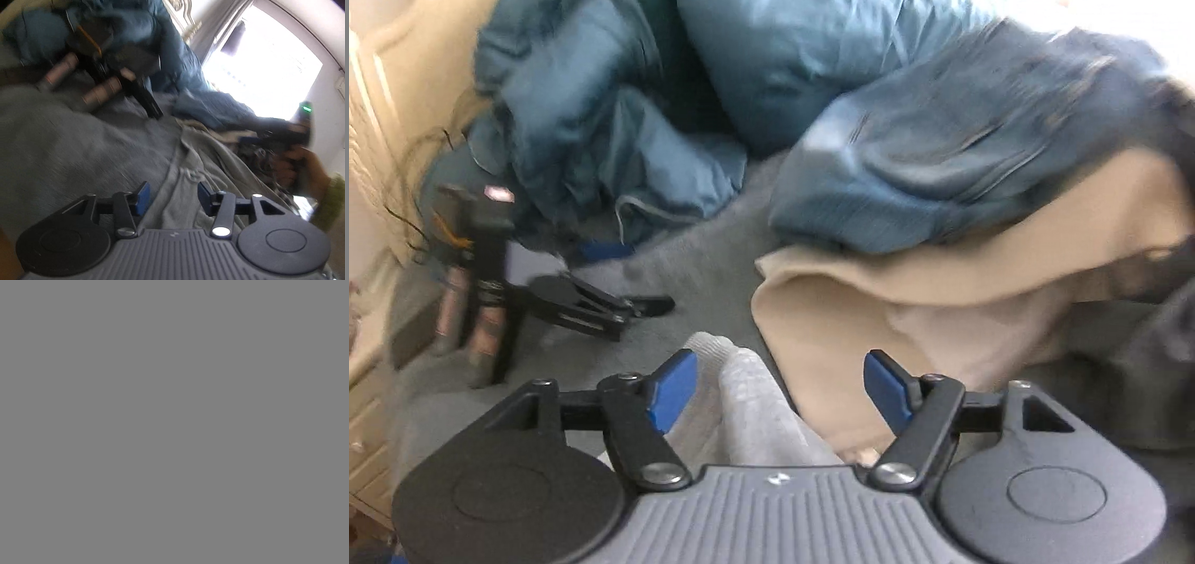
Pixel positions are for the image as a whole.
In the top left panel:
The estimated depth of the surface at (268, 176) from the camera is 46.3 centimetres.
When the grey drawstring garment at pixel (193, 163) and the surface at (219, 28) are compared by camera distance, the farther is the surface at (219, 28).
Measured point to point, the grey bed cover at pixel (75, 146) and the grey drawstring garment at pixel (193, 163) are 20.2 centimetres apart.
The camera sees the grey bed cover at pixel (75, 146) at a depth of 15.4 centimetres.
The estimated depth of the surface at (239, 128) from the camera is 54.8 centimetres.
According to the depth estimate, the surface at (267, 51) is 199.5 centimetres from the camera.
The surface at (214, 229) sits 6.1 centimetres from the camera.
